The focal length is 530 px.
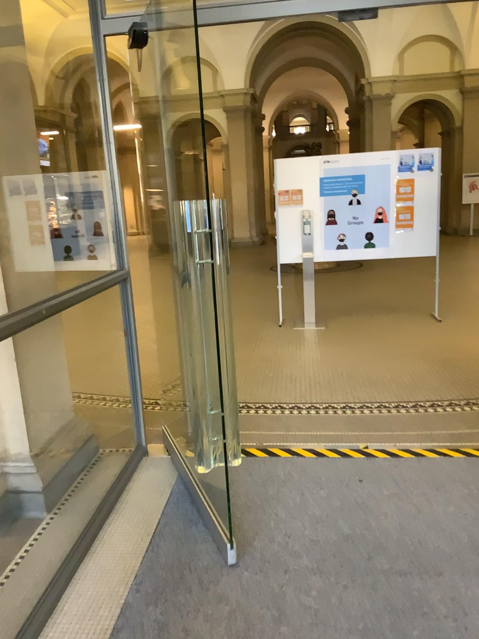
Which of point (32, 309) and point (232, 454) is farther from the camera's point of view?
point (232, 454)

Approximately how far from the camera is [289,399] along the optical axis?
13.1 feet

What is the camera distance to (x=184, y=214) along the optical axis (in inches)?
84.0

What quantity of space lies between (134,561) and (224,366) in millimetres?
946

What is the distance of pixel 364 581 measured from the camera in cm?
211

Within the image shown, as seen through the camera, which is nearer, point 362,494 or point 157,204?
point 362,494

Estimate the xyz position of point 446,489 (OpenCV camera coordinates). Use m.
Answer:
(1.07, 0.91, 2.72)

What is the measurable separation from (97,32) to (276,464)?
101 inches

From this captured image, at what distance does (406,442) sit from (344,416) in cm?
52

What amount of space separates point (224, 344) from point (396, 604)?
46.2 inches

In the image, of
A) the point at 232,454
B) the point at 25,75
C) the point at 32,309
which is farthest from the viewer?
the point at 25,75

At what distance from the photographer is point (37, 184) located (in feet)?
9.22

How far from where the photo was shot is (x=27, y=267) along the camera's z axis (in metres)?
2.79

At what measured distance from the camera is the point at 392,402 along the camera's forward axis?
152 inches

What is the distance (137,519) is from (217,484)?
0.42 meters

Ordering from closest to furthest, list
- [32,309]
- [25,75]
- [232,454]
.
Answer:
[32,309] → [232,454] → [25,75]

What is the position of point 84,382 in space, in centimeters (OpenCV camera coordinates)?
(-131, 59, 452)

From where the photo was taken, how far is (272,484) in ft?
9.37

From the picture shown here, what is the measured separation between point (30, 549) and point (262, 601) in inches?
44.0

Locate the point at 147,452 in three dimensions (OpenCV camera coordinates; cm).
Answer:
(-56, 86, 327)

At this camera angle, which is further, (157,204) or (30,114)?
(157,204)

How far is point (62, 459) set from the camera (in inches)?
115

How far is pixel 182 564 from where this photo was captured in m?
2.26
